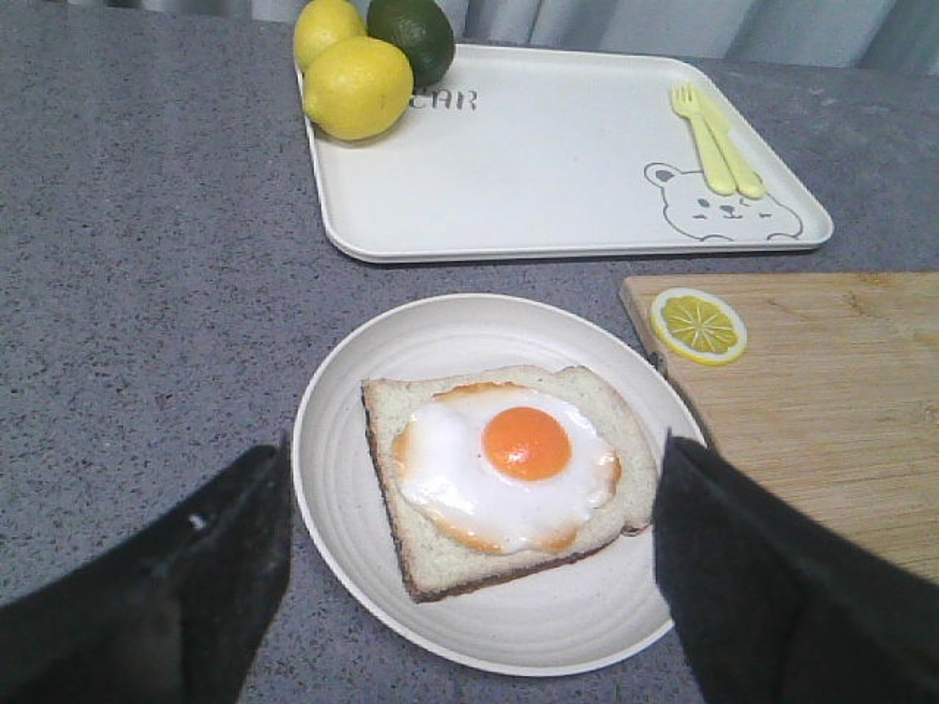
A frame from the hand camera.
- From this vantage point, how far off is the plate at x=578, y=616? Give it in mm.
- 311 millimetres from the camera.
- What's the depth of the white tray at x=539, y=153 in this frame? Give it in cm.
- Roughly 55.4 centimetres from the viewpoint.
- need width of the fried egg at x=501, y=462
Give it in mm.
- Just about 89 millimetres.
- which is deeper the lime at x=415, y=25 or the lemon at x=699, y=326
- The lime sits farther back.
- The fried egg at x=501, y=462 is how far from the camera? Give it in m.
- 0.328 metres.
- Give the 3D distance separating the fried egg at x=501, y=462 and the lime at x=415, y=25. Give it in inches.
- Roughly 14.0 inches.
